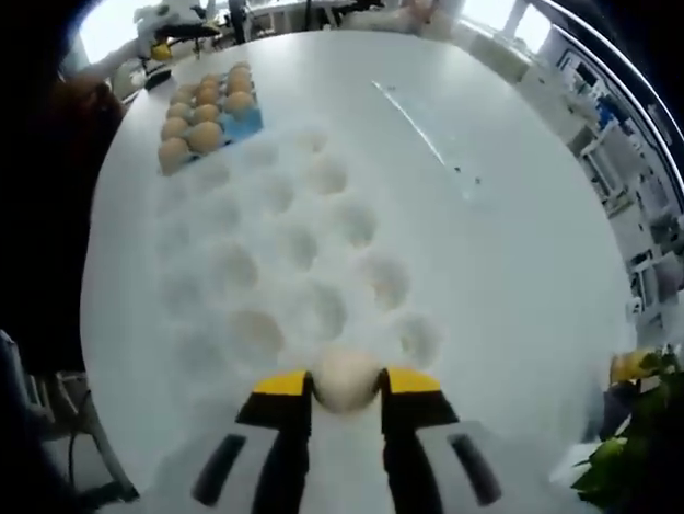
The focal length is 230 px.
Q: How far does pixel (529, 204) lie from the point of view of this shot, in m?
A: Pixel (529, 204) sits about 0.252 m away.
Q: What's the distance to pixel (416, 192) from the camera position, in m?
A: The depth is 0.233 m.
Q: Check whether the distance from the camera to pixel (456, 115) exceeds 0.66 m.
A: No.
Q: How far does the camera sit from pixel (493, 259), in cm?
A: Estimated at 21.3 cm.
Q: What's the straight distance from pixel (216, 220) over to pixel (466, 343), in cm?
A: Around 25.1 cm.
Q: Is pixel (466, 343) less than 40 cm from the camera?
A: Yes.
